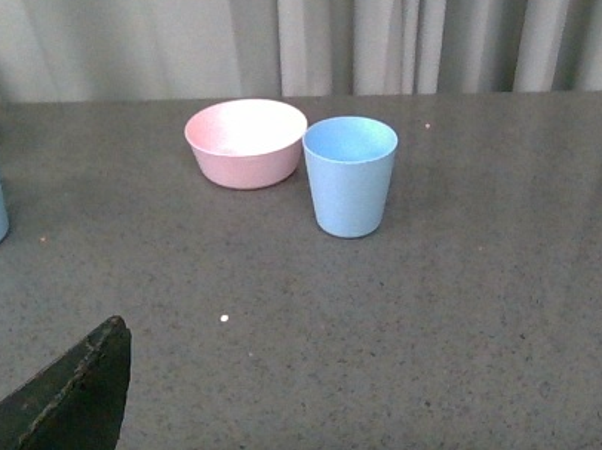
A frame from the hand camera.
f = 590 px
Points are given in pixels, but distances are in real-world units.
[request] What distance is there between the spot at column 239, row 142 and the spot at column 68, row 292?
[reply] 24.8 centimeters.
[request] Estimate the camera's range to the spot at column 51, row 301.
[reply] 44.9 centimeters.
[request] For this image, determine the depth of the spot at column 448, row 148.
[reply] 61.6 centimeters.
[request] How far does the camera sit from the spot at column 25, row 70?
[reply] 73.4 centimeters.
